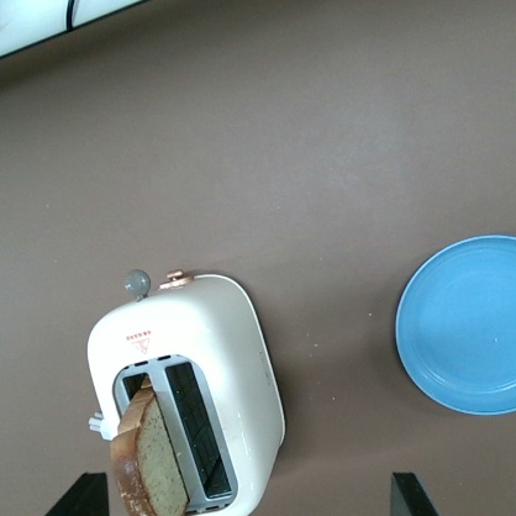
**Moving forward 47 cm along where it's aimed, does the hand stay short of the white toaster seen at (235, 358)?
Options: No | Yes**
No

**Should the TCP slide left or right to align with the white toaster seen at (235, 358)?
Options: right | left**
left

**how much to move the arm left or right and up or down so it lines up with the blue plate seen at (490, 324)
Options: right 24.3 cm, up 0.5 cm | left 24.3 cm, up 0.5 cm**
right 24.3 cm, up 0.5 cm

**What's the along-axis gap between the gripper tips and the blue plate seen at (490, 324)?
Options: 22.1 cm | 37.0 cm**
37.0 cm

